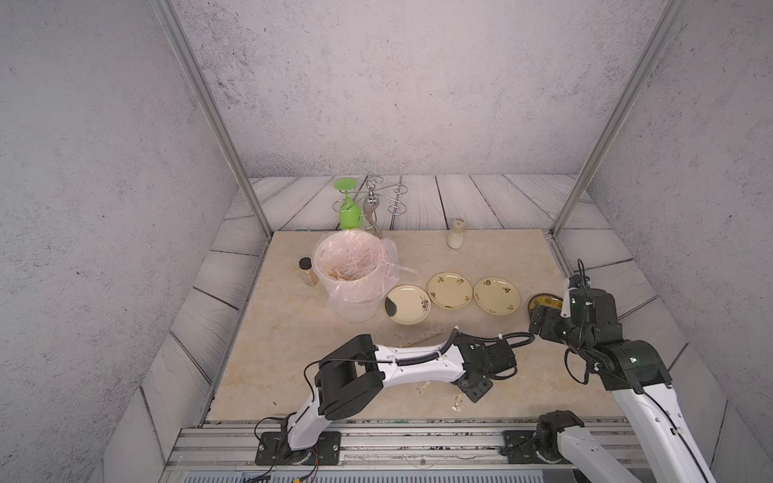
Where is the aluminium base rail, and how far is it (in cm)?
(387, 444), 75.9 cm
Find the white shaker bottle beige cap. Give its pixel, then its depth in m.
(456, 240), 1.170 m
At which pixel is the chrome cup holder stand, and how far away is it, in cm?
(372, 195), 92.5 cm
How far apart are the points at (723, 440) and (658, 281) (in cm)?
35.4
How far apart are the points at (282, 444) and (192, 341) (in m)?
0.39
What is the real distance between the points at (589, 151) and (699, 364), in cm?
67.0
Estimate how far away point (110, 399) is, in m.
0.58
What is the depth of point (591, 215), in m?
1.04
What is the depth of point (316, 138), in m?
0.97
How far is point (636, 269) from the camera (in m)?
0.86
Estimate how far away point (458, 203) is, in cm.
117.7
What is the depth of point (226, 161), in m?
0.99
